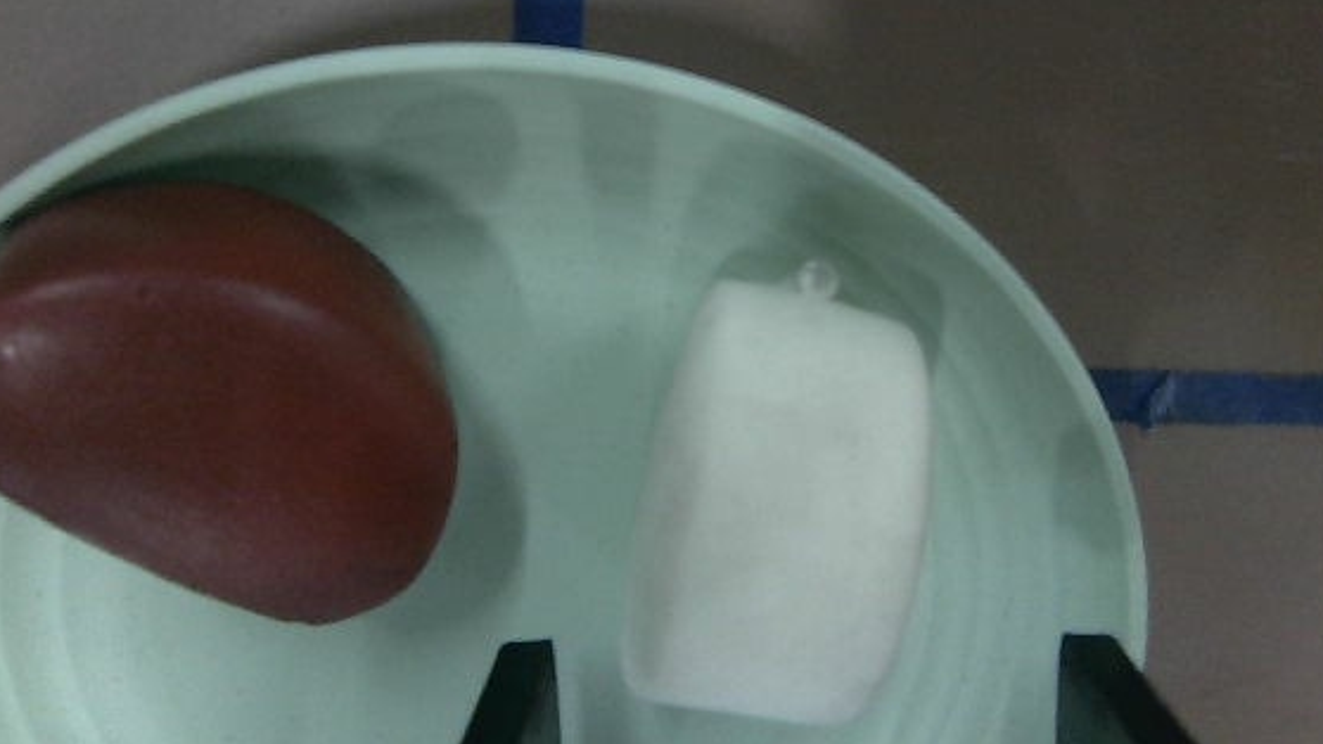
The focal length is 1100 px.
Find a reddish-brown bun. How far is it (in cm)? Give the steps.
Pixel: (202, 425)
Edge pixels: (126, 561), (286, 201)
Size in pixels = sqrt((286 - 126)^2 + (561 - 201)^2) = 394 px
Actual size: about 4.7 cm
Distance = focal length * actual size / size in pixels = 1100 * 4.7 / 394 = 13.1 cm
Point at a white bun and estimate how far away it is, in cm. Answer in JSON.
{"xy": [785, 534], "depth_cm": 15.3}
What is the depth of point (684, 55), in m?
0.163
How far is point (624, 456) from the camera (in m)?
0.179
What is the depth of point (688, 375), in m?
0.159
